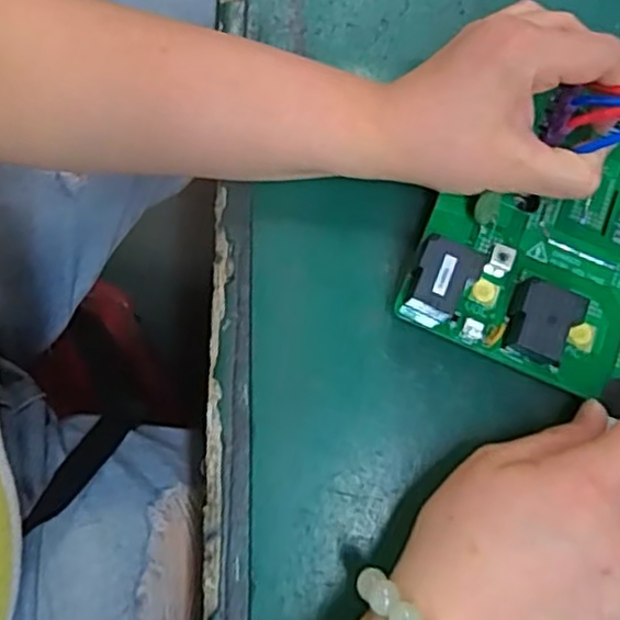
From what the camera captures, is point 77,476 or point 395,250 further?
point 77,476

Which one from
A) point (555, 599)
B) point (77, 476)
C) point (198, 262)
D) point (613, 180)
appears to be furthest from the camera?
point (198, 262)

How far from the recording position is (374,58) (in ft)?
1.305

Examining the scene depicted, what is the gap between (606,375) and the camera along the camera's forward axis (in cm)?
35.8

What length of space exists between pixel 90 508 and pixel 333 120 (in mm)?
305

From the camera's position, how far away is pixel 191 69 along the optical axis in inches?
12.76

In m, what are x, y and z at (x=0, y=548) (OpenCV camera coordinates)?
(-0.111, 0.083, 0.279)

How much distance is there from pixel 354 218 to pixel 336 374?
0.254 feet

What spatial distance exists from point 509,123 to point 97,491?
34.9 cm

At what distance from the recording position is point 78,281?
20.55 inches

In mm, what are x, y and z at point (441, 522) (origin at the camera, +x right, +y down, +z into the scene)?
(50, 79, 307)

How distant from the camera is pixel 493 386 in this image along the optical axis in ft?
1.210

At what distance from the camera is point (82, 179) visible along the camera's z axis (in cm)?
45.5

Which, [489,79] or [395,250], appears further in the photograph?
[395,250]

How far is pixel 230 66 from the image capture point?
1.089ft

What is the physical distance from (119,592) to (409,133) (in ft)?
1.079

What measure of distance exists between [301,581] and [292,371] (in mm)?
90

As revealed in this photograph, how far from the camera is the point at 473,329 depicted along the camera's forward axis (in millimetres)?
355

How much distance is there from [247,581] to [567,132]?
25.0 centimetres

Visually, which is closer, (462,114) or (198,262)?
(462,114)

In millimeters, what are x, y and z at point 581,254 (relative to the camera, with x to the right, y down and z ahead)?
(129, -29, 366)

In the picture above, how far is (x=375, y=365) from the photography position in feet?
1.219

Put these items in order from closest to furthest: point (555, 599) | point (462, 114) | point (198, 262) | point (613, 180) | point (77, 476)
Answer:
point (555, 599), point (462, 114), point (613, 180), point (77, 476), point (198, 262)
